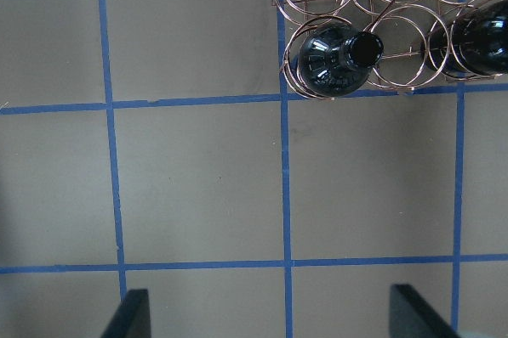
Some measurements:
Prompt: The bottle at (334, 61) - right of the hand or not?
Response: yes

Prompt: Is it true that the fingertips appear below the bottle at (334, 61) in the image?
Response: yes

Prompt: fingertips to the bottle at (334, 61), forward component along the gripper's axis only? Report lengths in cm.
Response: 20.9

